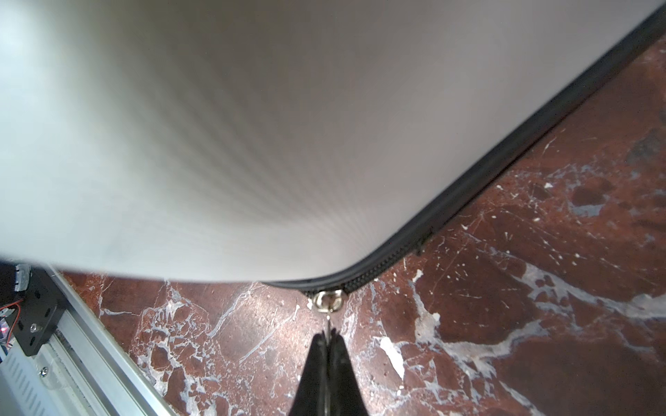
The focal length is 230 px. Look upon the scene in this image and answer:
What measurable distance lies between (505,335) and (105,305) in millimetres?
400

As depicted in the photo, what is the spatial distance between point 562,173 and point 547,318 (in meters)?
0.095

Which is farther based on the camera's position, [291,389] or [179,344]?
[179,344]

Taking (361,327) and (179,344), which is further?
(179,344)

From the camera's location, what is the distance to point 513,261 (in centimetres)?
16.6

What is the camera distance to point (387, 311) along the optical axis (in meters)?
0.184

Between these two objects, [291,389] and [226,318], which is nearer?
[291,389]

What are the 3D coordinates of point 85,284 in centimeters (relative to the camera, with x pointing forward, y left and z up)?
(29.5, 30.1, -8.7)

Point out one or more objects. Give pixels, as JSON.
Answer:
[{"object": "slider", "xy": [329, 301]}]

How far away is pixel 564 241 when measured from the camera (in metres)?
0.160

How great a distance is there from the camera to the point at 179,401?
0.222 metres

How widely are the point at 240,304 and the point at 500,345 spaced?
20.9cm

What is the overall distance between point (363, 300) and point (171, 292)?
0.205 meters

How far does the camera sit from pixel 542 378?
14.9 centimetres

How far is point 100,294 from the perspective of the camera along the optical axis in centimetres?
28.4

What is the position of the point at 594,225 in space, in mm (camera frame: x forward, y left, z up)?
(157, -181, -9)

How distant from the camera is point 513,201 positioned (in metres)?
0.174

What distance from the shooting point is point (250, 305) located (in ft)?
0.721
